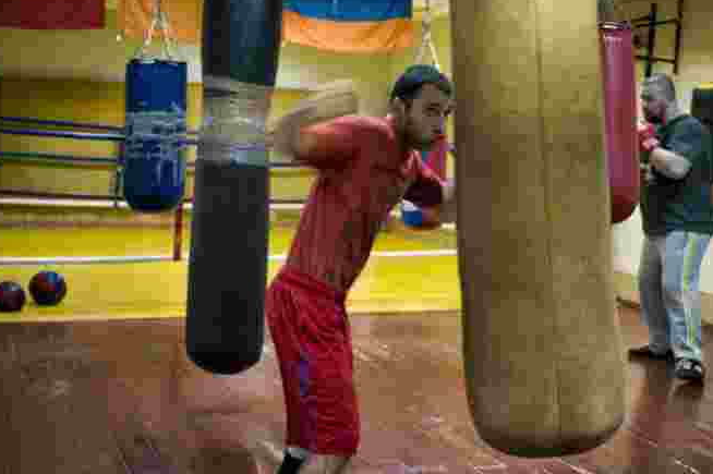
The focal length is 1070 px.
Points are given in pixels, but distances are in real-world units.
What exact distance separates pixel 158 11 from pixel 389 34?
7.65 feet

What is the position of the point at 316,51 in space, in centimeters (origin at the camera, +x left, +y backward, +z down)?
(47, -1279, -222)

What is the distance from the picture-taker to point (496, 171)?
6.56ft

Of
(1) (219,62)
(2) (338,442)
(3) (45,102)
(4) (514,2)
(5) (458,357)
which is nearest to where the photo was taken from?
(4) (514,2)

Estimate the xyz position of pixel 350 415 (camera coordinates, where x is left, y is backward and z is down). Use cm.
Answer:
(1, -272, 45)

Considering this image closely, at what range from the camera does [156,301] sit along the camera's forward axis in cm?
722

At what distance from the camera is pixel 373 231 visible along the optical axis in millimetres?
2815

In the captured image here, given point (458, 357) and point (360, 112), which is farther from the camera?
point (458, 357)

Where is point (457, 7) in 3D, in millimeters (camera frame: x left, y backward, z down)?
(-196, -2061, -446)

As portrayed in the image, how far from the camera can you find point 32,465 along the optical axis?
12.6ft

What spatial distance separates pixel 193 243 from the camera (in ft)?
11.8

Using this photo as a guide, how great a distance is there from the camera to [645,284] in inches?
225

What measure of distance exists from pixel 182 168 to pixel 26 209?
6167mm

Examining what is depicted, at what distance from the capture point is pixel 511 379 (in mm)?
2007

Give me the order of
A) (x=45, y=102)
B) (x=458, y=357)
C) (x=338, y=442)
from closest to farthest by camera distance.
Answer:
1. (x=338, y=442)
2. (x=458, y=357)
3. (x=45, y=102)

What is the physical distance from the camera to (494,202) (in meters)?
2.01

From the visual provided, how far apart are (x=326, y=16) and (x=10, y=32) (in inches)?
184

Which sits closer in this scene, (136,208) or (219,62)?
(219,62)

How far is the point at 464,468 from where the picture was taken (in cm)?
393

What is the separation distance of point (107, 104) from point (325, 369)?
978 cm

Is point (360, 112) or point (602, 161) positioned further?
point (360, 112)

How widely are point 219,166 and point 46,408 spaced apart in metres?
1.78

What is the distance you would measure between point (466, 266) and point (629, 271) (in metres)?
6.04
